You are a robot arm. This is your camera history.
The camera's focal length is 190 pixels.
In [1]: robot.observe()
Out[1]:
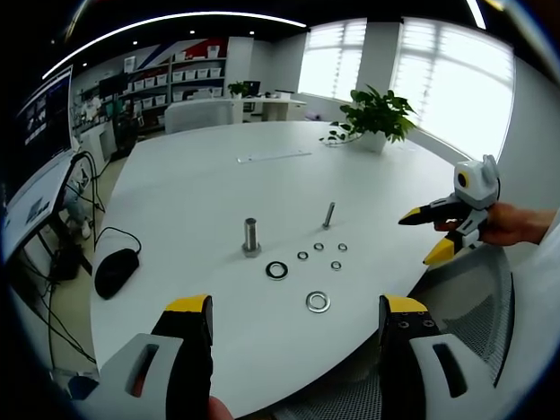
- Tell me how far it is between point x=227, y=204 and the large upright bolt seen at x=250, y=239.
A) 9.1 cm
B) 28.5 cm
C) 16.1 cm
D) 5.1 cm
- C)
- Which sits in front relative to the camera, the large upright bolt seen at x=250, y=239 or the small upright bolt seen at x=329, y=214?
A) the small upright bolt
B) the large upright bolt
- B)
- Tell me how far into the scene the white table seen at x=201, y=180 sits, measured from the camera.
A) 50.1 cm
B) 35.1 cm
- A)
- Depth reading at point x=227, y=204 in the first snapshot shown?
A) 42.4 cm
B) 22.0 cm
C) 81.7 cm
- A)
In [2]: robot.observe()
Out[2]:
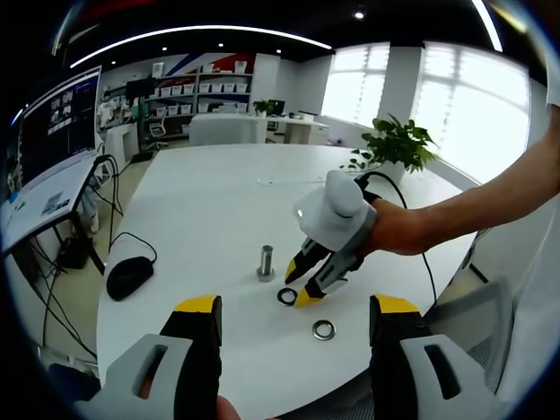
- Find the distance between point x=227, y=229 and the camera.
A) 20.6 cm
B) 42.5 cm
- B)
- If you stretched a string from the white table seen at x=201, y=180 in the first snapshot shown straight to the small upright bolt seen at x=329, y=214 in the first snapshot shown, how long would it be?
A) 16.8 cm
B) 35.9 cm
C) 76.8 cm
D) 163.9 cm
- B)
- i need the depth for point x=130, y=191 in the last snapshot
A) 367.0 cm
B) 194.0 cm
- B)
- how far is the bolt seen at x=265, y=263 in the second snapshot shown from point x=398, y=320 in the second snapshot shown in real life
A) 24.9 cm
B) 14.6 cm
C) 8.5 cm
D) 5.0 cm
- A)
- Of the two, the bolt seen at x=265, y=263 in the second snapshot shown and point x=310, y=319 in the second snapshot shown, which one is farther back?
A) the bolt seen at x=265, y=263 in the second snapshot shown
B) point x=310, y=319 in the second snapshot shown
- A)
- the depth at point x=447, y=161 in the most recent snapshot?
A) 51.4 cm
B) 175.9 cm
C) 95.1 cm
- B)
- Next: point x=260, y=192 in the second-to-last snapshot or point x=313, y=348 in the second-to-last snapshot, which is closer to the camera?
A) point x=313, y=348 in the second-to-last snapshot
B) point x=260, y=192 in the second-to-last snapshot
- A)
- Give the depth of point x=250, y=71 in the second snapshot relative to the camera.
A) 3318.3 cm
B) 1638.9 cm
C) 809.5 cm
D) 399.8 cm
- D)
